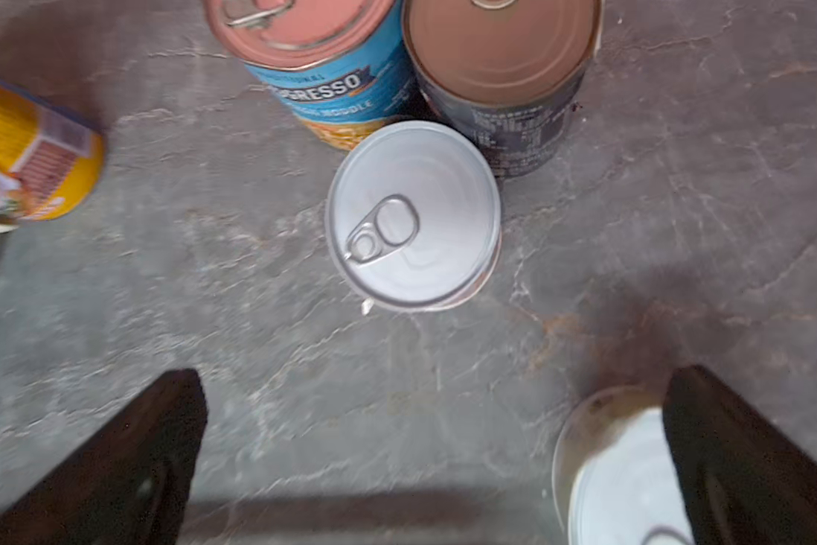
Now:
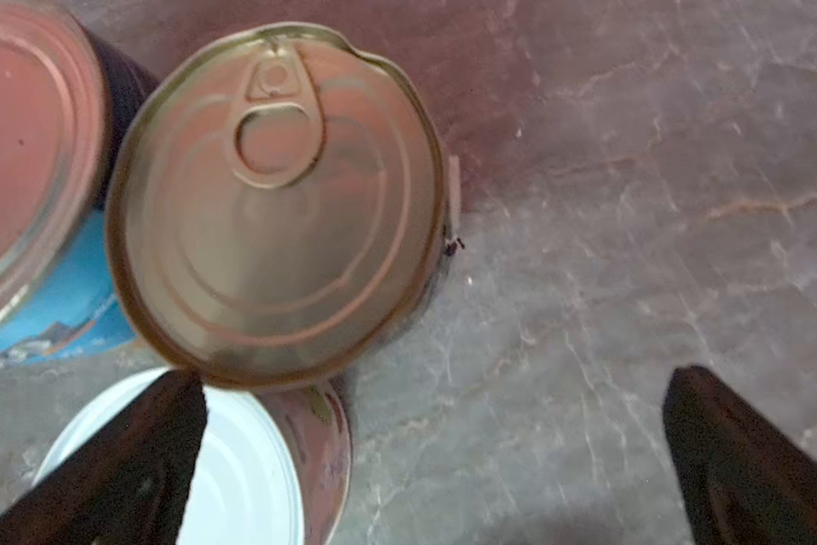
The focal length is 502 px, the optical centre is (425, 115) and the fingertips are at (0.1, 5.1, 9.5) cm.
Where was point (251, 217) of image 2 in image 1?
[481, 23]
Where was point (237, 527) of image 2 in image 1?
[456, 213]
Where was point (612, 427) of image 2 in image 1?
[692, 215]
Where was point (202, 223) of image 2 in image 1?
[452, 25]
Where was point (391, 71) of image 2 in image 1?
out of view
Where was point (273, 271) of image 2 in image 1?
[495, 51]
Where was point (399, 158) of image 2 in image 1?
out of view
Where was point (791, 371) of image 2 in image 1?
out of view
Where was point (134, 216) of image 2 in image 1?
[414, 16]
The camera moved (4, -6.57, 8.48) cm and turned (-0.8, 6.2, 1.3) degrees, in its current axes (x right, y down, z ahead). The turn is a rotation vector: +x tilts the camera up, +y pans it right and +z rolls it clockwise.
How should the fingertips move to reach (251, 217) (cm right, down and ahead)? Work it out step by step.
In image 1: (481, 23)
Lens distortion: small, but non-square pixels can throw off triangulation
Estimated depth: about 10.8 cm
Right of the camera: about -3.8 cm
Down from the camera: about 2.0 cm
From the fingertips = (right, down, depth) - fingertips = (-3.8, 2.0, 10.8) - (0.1, 5.1, 9.5) = (-3.9, -3.1, 1.3) cm
If I closed now, would that point be between the fingertips? no
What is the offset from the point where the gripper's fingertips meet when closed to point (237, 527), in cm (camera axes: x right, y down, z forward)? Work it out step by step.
In image 1: (456, 213)
Lens distortion: small
Without the rotation = (456, 213) rotated by (0.8, -6.2, -1.3) degrees = (404, 206)
Disparity in y = 206 - 527 = -321 px
Pixels from centre = 206 - 115 = 91 px
Depth = (focal length * move down - pixels from centre * move ahead) / disparity = (502 * (-6.57) - 91 * 8.48) / (-321) = (-3298.14 - 771.68) / (-321) = -4069.82 / (-321) = 12.7 cm
Right of the camera: about -4.8 cm
Down from the camera: about 9.8 cm
From the fingertips = (right, down, depth) - fingertips = (-4.8, 9.8, 12.7) - (0.1, 5.1, 9.5) = (-4.9, 4.7, 3.2) cm
If I closed now, would that point be between the fingertips? no
